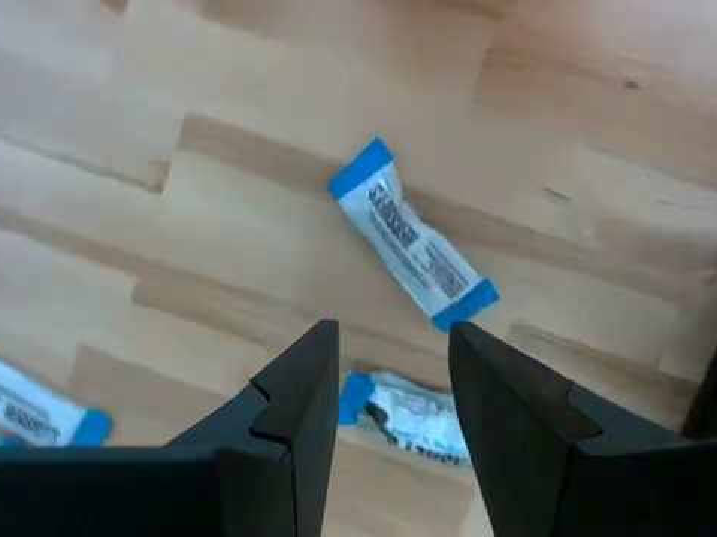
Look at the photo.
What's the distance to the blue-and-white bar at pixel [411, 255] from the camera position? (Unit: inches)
About 8.7 inches
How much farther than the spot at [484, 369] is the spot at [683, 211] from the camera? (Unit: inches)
About 5.4 inches
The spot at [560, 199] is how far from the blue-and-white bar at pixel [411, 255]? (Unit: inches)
About 3.0 inches
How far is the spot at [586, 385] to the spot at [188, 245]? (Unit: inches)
About 8.1 inches
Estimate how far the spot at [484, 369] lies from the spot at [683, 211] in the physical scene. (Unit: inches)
About 7.6 inches
